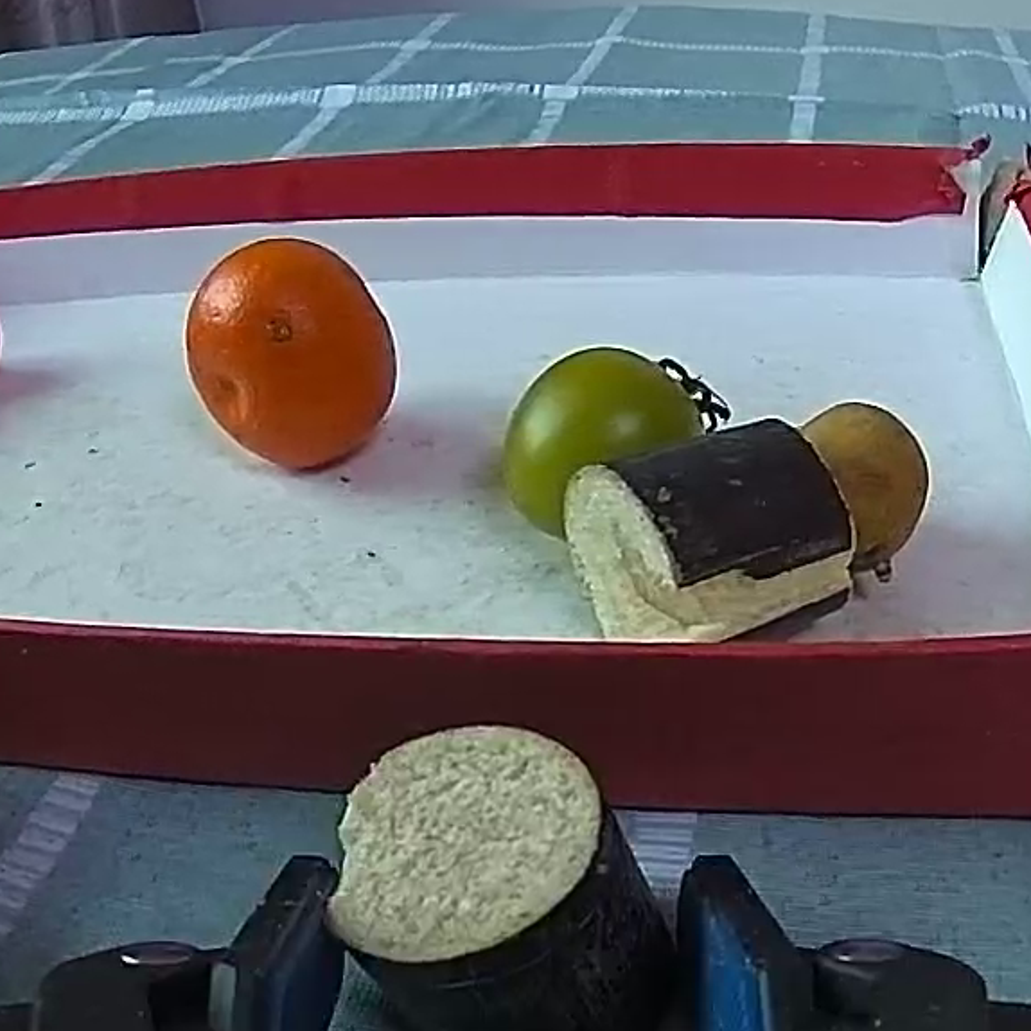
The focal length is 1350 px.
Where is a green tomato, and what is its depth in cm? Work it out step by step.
Position in the image: (608, 399)
Endpoints: (506, 484), (665, 370)
Size in the image = √((665 − 506)² + (484 − 370)²) = 196 px
Actual size ≈ 3.4 cm
Depth = focal length × actual size ÷ size in the image = 1350 × 3.4 ÷ 196 = 23.4 cm
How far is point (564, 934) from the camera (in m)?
0.124
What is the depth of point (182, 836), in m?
0.190
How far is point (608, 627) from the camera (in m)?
0.215
